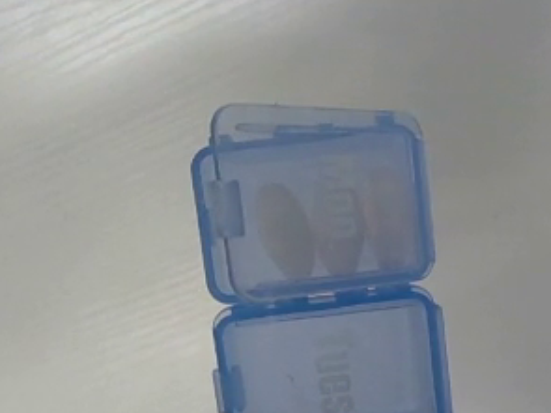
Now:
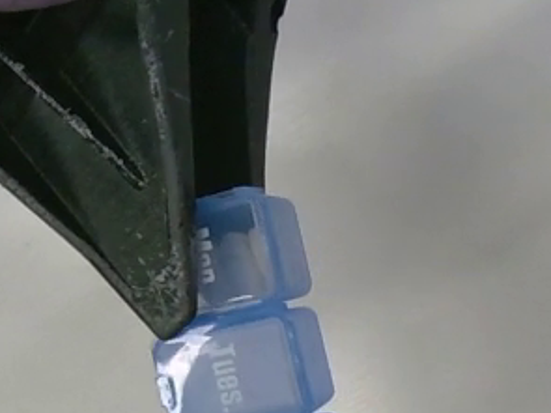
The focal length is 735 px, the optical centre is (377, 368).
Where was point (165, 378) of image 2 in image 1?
moved
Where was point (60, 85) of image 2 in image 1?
moved
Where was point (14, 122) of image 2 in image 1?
moved
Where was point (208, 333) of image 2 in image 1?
moved
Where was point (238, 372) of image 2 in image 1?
moved
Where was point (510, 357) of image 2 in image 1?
out of view
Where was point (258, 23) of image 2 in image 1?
moved
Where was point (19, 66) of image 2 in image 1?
moved
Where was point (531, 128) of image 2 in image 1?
out of view
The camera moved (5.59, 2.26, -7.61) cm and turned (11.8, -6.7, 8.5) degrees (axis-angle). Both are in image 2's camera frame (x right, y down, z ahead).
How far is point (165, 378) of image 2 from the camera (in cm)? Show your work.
Same point in image 1: it moved, so can't triangulate
Depth ≈ 17.9 cm
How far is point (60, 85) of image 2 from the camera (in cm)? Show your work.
Same point in image 1: it moved, so can't triangulate
Depth ≈ 16.5 cm
